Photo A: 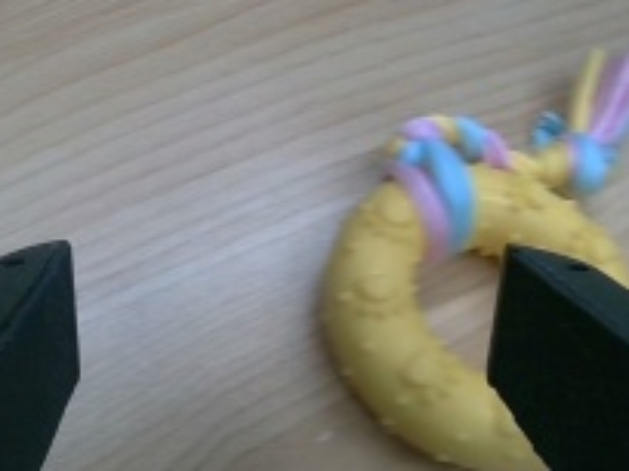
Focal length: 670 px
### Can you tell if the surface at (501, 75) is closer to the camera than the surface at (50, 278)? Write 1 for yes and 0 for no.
0

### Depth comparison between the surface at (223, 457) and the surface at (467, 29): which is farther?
surface at (467, 29)

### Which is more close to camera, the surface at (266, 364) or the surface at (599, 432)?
surface at (599, 432)

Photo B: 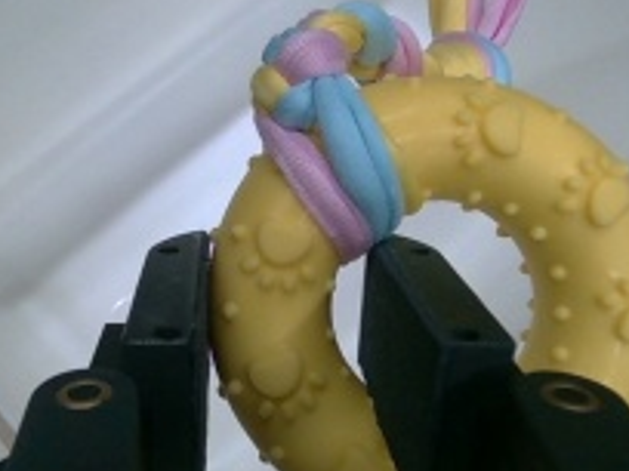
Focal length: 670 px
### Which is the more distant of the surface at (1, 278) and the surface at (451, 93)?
surface at (1, 278)

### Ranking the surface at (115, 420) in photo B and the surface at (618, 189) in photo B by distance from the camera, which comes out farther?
surface at (618, 189) in photo B

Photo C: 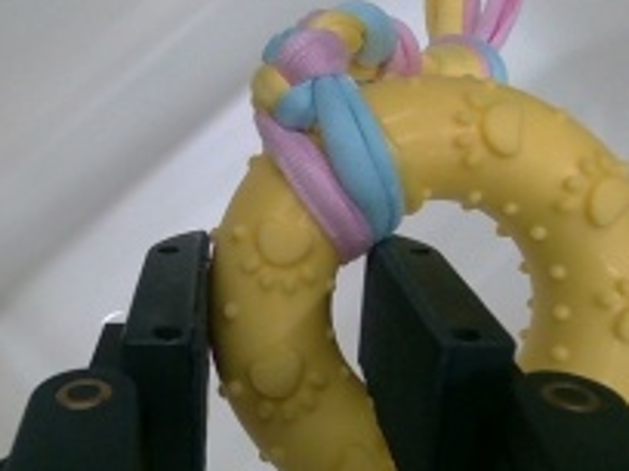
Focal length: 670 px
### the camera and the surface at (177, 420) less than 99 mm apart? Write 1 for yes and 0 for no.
1

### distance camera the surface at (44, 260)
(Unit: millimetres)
232

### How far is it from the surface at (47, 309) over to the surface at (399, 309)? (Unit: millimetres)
179

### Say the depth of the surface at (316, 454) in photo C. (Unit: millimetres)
90

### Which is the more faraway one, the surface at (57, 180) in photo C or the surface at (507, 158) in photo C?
surface at (57, 180) in photo C

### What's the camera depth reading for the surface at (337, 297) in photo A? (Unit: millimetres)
139

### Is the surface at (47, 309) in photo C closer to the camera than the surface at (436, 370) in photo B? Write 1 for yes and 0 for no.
0

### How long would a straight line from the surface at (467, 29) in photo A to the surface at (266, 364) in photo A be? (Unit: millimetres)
126

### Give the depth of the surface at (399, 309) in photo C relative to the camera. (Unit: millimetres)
86

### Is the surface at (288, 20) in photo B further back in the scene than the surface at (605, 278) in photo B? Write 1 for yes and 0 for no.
1

